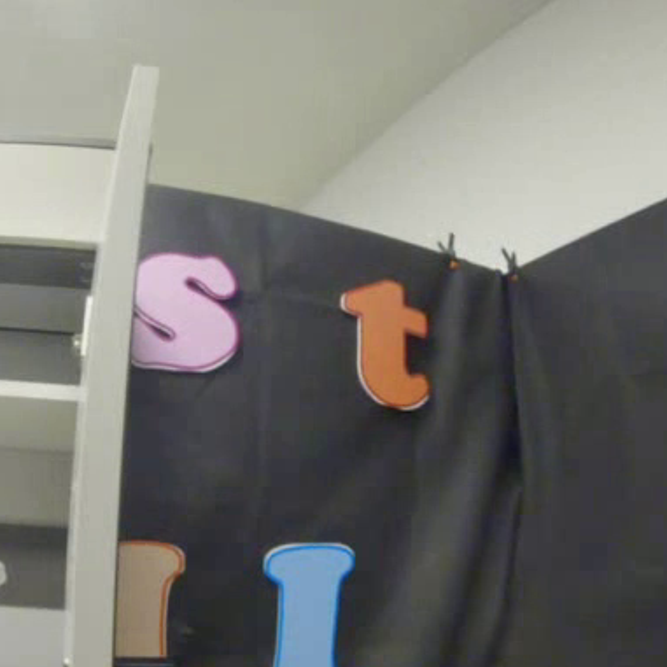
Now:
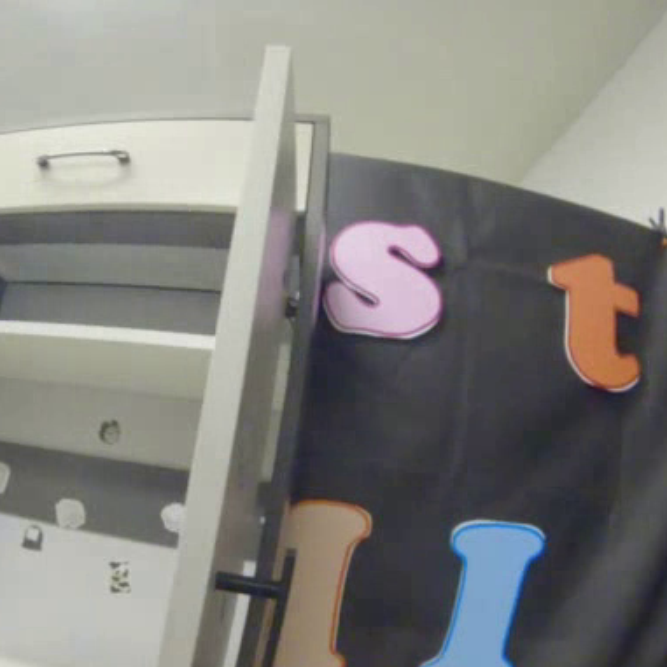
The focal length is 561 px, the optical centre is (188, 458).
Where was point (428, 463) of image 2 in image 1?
[234, 492]
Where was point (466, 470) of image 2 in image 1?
[272, 496]
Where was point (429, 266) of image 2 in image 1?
[226, 298]
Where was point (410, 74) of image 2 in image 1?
[206, 103]
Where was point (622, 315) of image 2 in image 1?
[411, 337]
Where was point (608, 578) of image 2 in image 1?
[422, 584]
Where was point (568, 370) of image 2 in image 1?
[361, 392]
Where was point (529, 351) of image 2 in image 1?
[324, 376]
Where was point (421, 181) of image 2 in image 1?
[218, 211]
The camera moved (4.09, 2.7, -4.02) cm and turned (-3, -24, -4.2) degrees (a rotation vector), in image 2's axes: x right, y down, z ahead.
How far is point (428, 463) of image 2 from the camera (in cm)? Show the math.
Same point in image 1: (234, 492)
Lens distortion: too large to triangulate
Depth by eye ≈ 77.8 cm
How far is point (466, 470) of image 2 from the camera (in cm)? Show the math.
Same point in image 1: (272, 496)
Lens distortion: too large to triangulate
Depth by eye ≈ 76.6 cm
